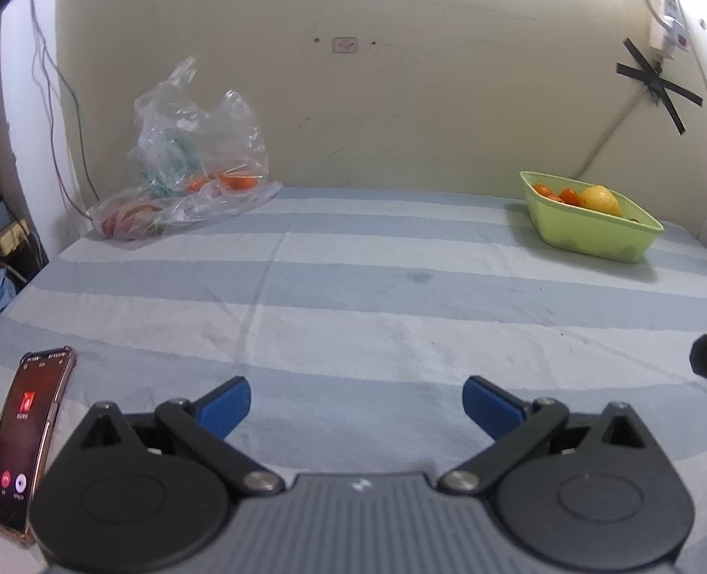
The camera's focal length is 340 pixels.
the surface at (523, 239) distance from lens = 13.9 in.
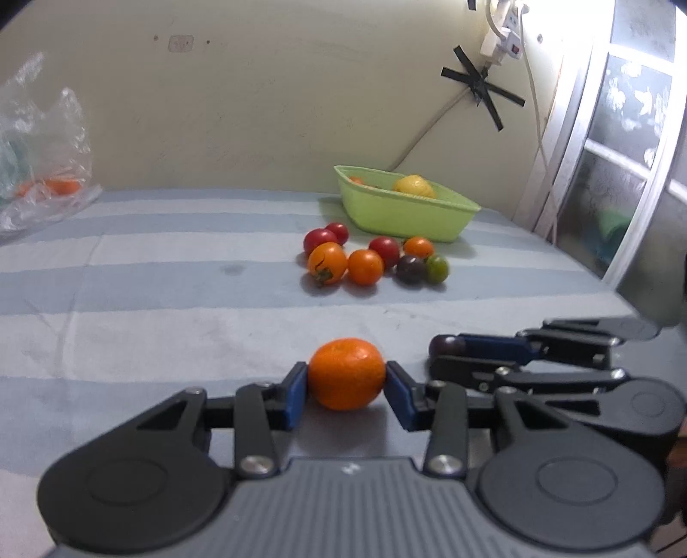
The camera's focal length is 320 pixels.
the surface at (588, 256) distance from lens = 24.4 in.
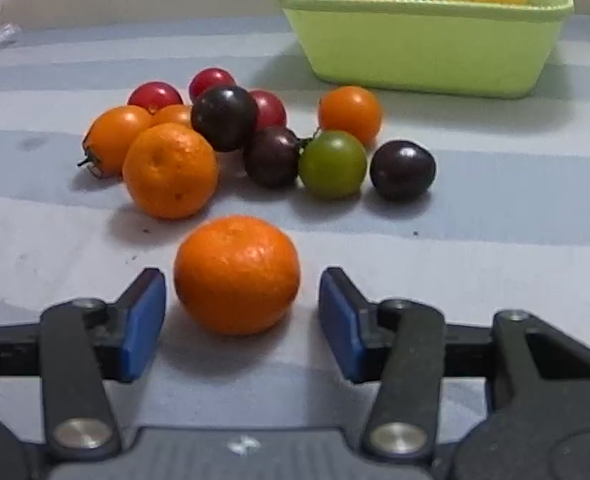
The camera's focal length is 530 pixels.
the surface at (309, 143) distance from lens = 8.6 in.
